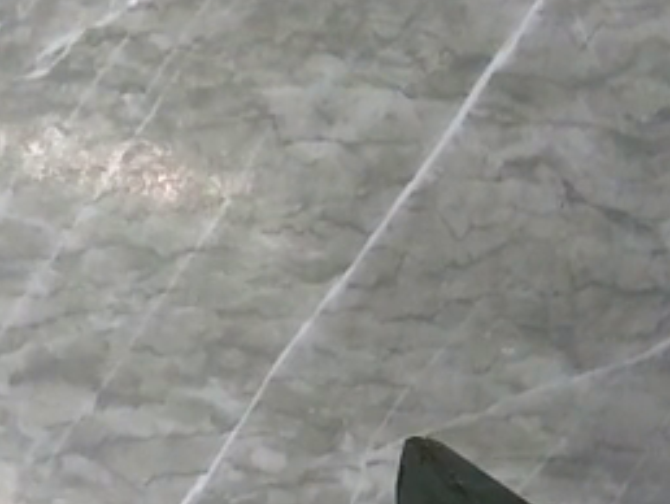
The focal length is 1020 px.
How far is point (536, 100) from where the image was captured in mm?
297

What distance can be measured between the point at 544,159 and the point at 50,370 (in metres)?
0.154

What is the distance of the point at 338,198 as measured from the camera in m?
0.297

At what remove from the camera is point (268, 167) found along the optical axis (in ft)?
0.978

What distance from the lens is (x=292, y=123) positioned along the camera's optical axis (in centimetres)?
29.9

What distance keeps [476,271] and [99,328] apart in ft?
0.360

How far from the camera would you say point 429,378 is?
292 millimetres

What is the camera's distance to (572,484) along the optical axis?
28.9 cm

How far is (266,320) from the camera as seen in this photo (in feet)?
0.967

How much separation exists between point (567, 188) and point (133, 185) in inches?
4.83

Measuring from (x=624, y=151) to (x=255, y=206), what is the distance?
0.102 meters

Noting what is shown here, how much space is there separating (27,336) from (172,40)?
0.098 m

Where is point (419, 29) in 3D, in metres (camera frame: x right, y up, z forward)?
(0.023, 0.062, 0.299)

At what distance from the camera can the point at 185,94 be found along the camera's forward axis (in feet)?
0.986

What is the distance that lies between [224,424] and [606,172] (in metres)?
0.127

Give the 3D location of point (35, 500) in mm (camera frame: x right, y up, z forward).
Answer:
(-90, -74, 293)

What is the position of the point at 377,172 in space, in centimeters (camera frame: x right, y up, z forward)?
(1.1, 2.2, 29.7)

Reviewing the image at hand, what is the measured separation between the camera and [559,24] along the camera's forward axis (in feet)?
0.978
